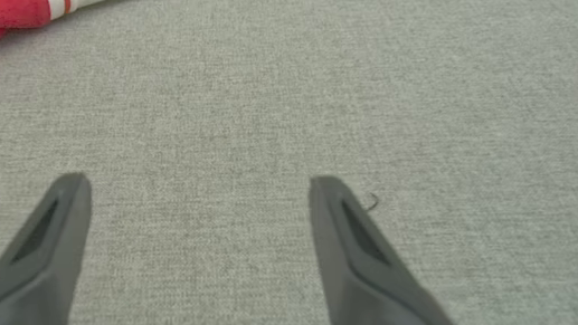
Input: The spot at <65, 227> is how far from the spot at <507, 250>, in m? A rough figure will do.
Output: My estimate is 0.14 m.
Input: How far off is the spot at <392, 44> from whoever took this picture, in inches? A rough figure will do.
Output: Depth: 10 in.
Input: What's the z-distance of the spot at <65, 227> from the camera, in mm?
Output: It's roughly 88 mm from the lens.
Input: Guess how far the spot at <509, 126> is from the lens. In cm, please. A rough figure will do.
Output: 22 cm from the camera.
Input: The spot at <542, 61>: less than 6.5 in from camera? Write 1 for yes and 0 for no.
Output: 0
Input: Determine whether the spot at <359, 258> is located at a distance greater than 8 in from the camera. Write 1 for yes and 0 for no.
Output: 0
